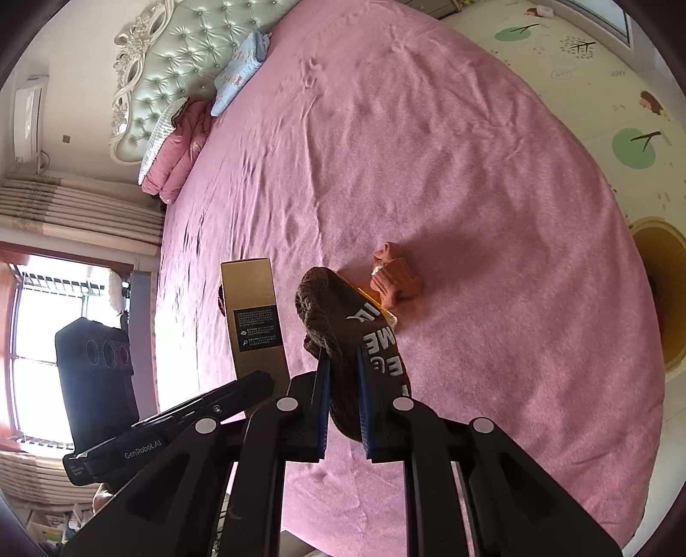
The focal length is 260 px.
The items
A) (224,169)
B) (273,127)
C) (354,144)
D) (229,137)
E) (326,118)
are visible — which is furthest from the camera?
(229,137)

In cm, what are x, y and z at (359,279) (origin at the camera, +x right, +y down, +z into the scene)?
(2.3, -1.0, 34.2)

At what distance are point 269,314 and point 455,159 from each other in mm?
270

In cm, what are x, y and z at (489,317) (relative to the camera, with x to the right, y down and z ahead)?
(14.4, 2.9, 22.6)

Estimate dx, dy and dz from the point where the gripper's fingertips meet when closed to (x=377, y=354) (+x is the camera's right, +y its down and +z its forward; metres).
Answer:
(0.016, -0.004, -0.005)

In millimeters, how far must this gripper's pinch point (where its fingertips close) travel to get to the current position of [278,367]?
62

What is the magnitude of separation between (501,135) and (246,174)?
63.3 centimetres

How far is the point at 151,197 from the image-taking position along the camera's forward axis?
1.961 m

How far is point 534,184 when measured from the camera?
0.206 m

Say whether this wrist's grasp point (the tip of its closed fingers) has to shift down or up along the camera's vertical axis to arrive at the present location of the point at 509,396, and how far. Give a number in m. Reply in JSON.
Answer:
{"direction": "down", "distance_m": 0.068}

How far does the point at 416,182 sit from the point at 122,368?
0.368 metres

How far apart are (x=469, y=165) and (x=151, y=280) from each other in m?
2.453

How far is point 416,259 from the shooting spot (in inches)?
11.45

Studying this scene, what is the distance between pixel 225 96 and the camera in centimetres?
102.9

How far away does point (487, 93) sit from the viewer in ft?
0.783

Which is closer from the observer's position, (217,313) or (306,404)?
(306,404)

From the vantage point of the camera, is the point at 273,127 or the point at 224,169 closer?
the point at 273,127

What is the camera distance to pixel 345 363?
11.8 centimetres

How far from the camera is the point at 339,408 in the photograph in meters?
0.112

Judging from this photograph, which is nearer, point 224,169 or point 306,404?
point 306,404

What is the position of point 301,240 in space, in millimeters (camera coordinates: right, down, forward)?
(-67, -80, 436)

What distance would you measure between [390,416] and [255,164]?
2.293ft

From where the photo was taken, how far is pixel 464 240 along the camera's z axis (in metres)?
0.255

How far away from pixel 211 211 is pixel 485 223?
863 mm

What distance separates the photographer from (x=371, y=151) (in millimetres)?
353

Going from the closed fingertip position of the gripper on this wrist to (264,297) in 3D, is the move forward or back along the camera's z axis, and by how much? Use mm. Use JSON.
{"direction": "forward", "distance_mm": 45}

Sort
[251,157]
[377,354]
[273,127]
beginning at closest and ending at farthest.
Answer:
[377,354] < [273,127] < [251,157]
